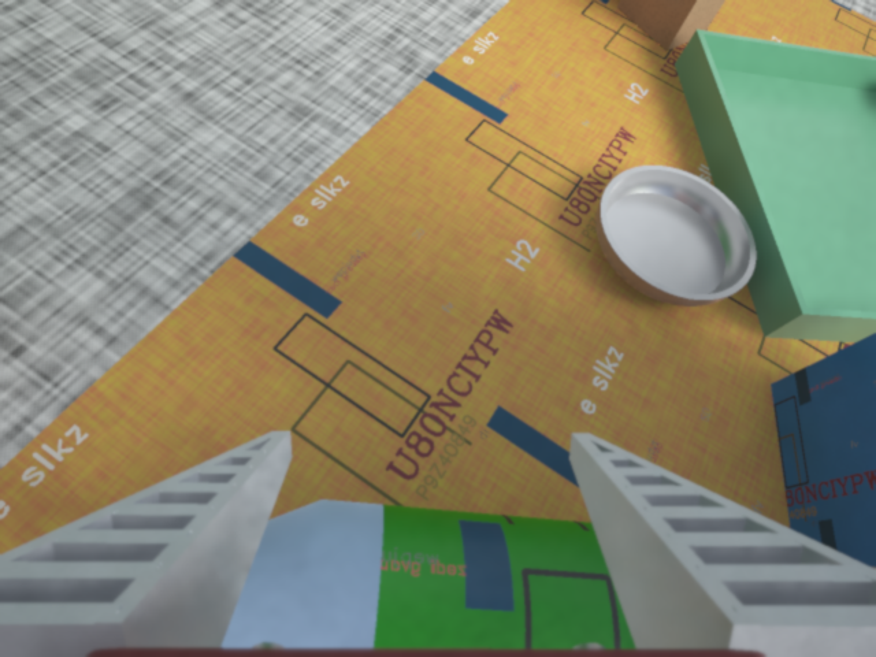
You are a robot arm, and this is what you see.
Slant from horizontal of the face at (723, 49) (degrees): 90
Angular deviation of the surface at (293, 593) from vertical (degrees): 63
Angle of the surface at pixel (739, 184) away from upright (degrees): 0
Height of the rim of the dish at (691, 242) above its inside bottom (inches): 0.5
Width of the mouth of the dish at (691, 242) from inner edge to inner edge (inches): 3.1
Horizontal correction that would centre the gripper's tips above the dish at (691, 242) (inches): 7.8
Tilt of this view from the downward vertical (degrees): 28
